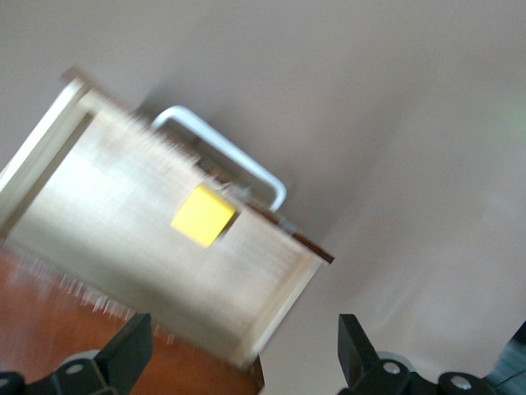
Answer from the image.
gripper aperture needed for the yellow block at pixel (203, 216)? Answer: About 4.9 centimeters across.
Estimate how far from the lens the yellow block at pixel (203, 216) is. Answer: Roughly 35.1 centimeters.
